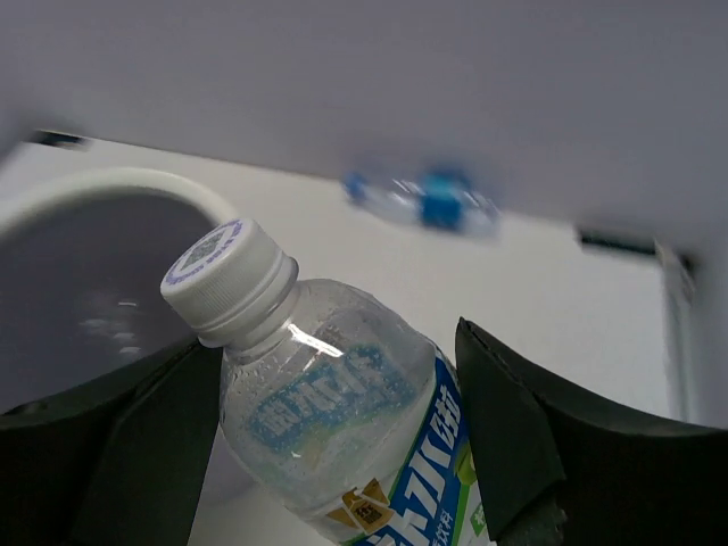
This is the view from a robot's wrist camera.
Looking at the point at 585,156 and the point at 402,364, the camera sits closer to the point at 402,364.
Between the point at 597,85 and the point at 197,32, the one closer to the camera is the point at 597,85.
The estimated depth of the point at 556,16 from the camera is 17.2 inches.
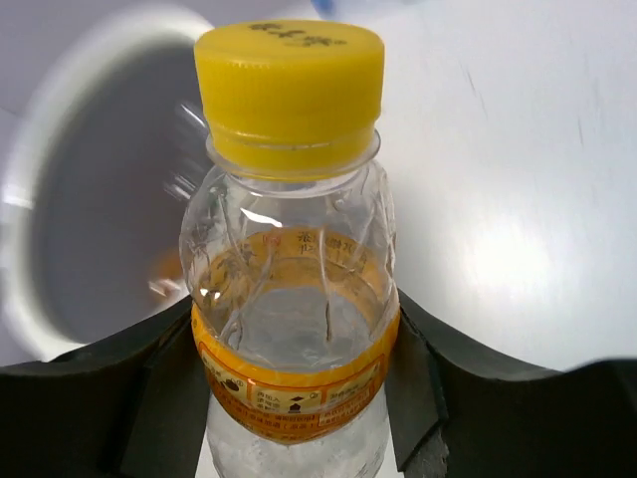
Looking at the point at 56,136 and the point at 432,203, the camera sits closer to the point at 56,136.
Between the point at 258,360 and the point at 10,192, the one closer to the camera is the point at 258,360.
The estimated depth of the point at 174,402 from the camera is 3.8 inches.
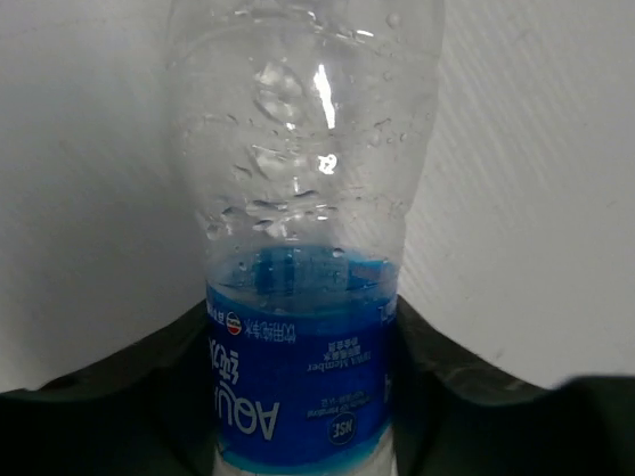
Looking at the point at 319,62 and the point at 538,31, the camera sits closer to the point at 319,62.
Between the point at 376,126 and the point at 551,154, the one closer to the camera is the point at 376,126.
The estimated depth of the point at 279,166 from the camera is 5.2 inches.
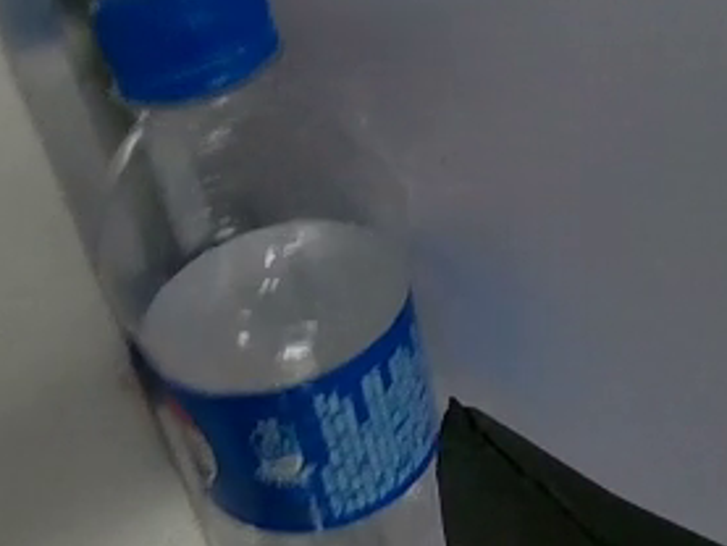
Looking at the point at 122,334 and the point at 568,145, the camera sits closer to the point at 568,145.
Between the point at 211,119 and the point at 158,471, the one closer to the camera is the point at 211,119.
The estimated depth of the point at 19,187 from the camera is 7.2 inches.
